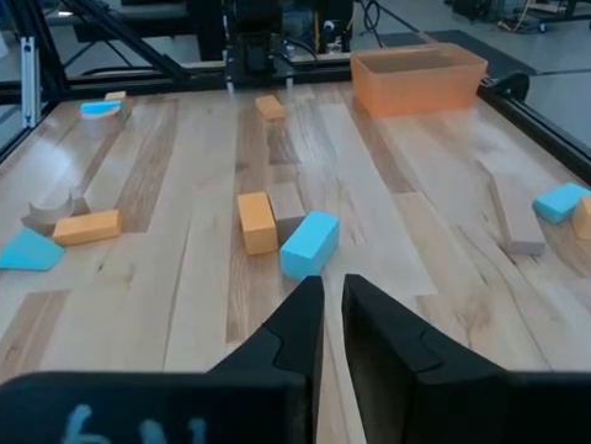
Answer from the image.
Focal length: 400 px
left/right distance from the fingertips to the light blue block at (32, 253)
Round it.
Left 10 inches.
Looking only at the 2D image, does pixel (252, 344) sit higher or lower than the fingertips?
Lower.
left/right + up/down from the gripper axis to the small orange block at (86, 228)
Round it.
Left 9 inches, down 3 inches.
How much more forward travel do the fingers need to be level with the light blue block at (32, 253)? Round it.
9 inches.
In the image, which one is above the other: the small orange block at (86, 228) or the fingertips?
The small orange block at (86, 228).
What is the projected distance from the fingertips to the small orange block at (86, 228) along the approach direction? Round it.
11 inches.
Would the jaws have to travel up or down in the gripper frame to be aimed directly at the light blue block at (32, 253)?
Down.
